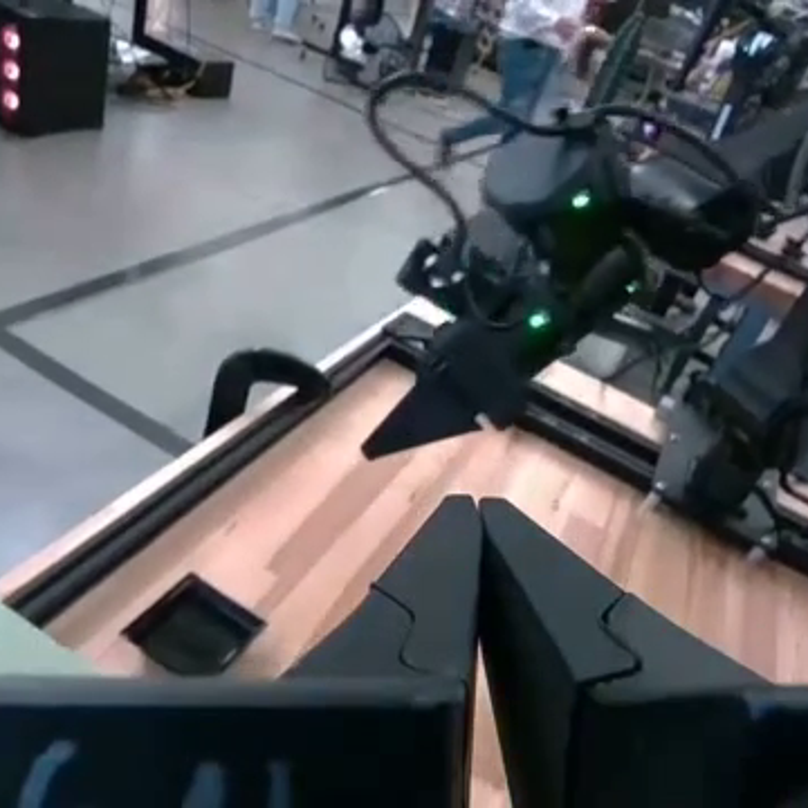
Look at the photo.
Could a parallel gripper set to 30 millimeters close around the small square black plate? no
